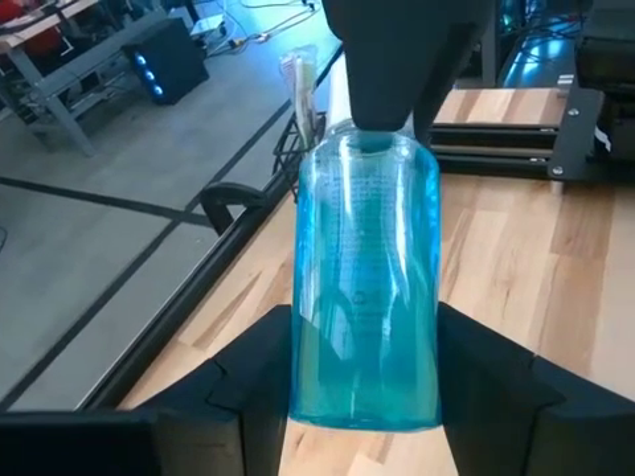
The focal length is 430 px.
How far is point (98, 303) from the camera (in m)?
1.852
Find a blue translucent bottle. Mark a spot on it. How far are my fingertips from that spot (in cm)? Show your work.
Where the fingertips would meet: at (362, 317), depth: about 11.0 cm
Blue translucent bottle: at (368, 206), depth: about 9.6 cm
Forward = object depth - fingertip depth = 9.6 - 11.0 = -1.4 cm
Right of the fingertips: about 0.0 cm
Down from the fingertips: about -2.7 cm
Straight-line distance = sqrt(forward^2 + right^2 + down^2) = sqrt((-1.4)^2 + 0.0^2 + (-2.7)^2) = 3.0 cm
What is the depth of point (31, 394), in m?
1.583
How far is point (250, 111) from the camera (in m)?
2.831
